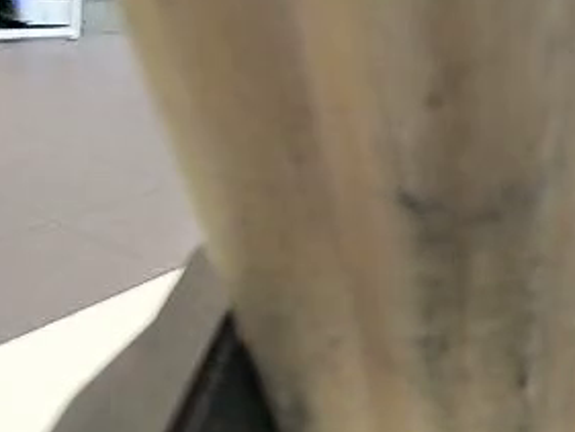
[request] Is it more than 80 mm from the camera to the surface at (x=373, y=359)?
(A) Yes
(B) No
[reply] (B)
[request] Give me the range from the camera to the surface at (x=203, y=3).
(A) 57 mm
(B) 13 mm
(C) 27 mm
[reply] (A)
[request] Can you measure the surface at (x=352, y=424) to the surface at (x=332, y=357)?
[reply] 9 mm.
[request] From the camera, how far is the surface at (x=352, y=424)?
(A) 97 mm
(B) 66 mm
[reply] (B)
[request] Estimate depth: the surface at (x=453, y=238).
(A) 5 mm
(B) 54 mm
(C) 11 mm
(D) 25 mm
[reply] (B)
